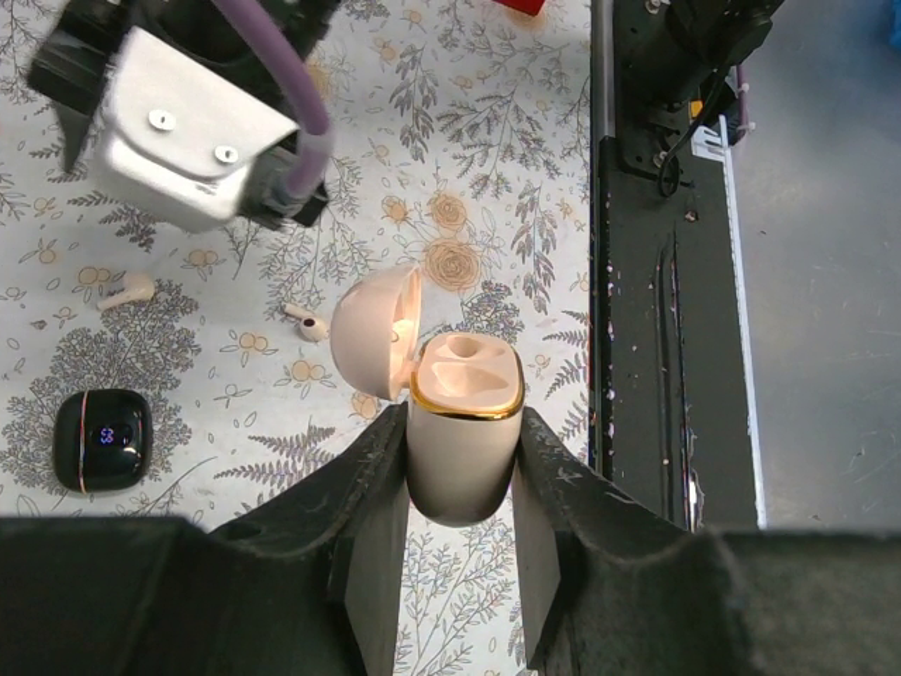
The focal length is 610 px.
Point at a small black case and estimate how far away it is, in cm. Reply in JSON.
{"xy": [103, 418], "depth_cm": 30.9}
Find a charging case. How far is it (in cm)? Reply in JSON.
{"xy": [459, 376], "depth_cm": 11.5}
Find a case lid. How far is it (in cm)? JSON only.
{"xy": [376, 313], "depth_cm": 11.2}
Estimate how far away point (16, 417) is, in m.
0.315
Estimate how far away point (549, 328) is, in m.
0.436
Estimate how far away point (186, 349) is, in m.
0.353
